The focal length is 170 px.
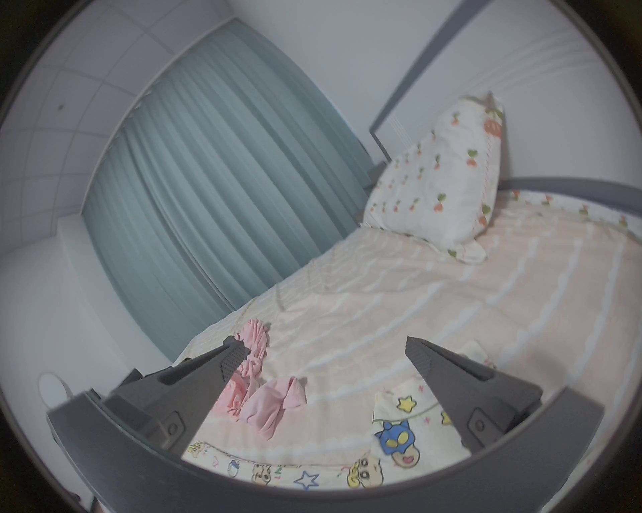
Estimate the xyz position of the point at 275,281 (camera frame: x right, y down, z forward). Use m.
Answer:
(-0.377, 0.207, 1.414)

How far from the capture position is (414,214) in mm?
414

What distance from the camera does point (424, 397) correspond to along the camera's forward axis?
0.14 metres

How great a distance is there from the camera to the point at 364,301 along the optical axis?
0.37 meters

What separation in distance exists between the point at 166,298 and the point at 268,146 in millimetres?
1837

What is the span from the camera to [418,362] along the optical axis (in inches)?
2.93

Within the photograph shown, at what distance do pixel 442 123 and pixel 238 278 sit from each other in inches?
62.35

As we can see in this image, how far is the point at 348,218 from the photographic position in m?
1.34

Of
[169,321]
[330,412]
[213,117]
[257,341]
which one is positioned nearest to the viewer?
[330,412]

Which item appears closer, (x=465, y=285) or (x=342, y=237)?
(x=465, y=285)

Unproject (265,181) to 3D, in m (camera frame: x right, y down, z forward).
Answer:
(-0.411, -0.568, 1.203)

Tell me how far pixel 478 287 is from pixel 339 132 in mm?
1363

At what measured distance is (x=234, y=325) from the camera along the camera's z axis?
82.8 centimetres

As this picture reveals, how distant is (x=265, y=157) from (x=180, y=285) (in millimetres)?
1438

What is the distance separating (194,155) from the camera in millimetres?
1109

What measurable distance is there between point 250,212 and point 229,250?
0.37 meters

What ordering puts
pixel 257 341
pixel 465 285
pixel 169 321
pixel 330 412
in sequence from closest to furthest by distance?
pixel 330 412, pixel 465 285, pixel 257 341, pixel 169 321

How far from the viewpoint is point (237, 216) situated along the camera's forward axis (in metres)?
1.26

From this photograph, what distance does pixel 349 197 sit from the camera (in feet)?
4.27

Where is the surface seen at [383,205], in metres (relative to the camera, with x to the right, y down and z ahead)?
(0.247, -0.202, 0.638)

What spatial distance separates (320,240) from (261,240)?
459 millimetres

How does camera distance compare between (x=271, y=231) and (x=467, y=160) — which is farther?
(x=271, y=231)

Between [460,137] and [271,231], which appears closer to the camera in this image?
[460,137]
